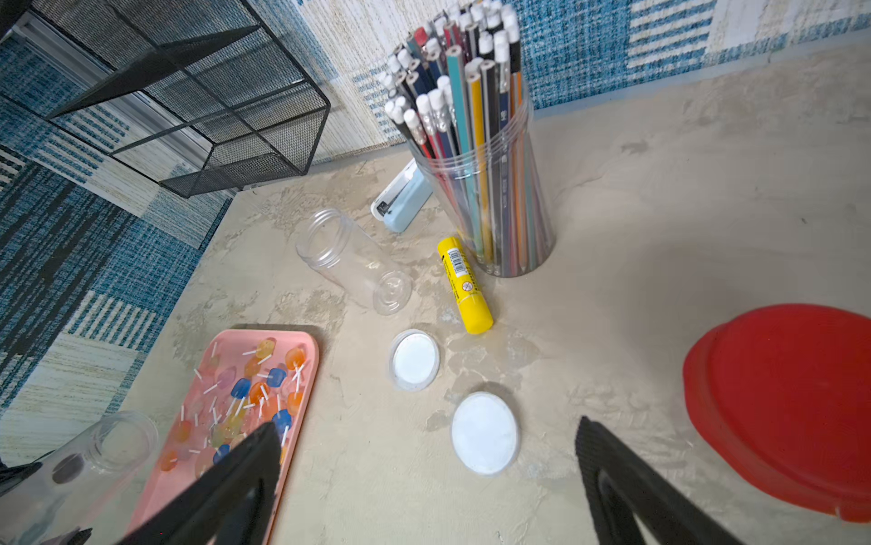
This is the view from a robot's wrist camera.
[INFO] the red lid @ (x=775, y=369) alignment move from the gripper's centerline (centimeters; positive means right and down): (+13.7, +0.0)
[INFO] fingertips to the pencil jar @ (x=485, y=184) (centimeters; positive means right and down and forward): (+3.6, -4.4, +14.6)
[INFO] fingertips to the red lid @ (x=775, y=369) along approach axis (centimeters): 3.0
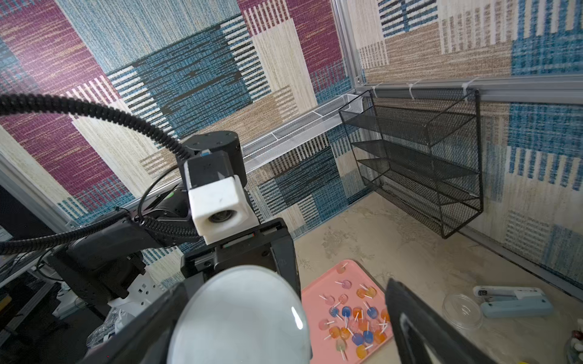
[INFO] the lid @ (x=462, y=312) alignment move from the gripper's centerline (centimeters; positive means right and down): (+29.9, +26.0)
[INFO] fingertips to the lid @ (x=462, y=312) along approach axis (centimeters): 15.9
